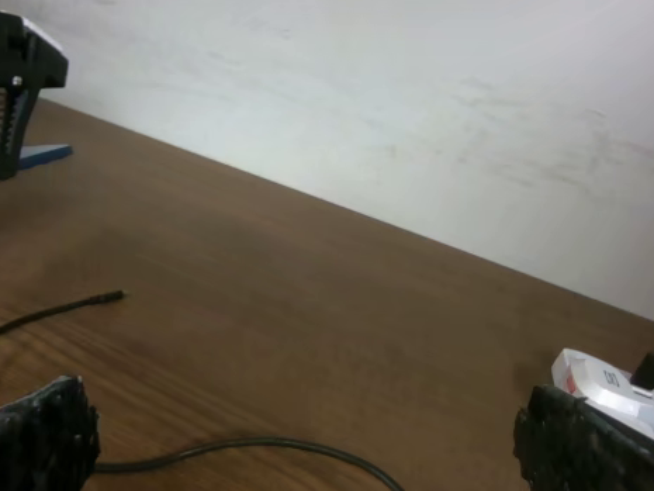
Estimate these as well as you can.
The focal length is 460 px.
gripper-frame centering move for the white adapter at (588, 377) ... right by 20 cm and down by 16 cm
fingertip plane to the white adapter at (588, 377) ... 19 cm
